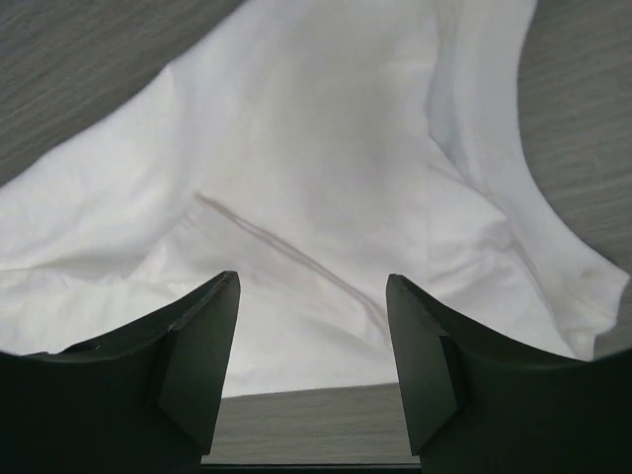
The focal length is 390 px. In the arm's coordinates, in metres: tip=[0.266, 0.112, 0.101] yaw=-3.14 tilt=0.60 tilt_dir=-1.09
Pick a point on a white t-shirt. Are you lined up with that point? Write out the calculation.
White t-shirt: pixel (316, 197)
Where the gripper would land, going straight down: (358, 218)
Error right in the picture ≈ -0.026 m
Error up in the picture ≈ 0.010 m
Picture right, in the arm's axes = (cos(yaw), sin(yaw)) = (cos(-3.14), sin(-3.14)) = (-1.000, -0.002)
Picture up, in the arm's axes = (-sin(yaw), cos(yaw)) = (0.002, -1.000)
Move = error right × picture right + error up × picture up = -0.026 × (-1.000, -0.002) + 0.010 × (0.002, -1.000) = (0.026, -0.010) m
New position = tip + move = (0.266, 0.112) + (0.026, -0.010) = (0.292, 0.102) m
Distance to move = √(0.026² + (-0.010)²) = 0.028 m
Lined up (within 0.02 m)? 0.028 ≥ 0.02, so no
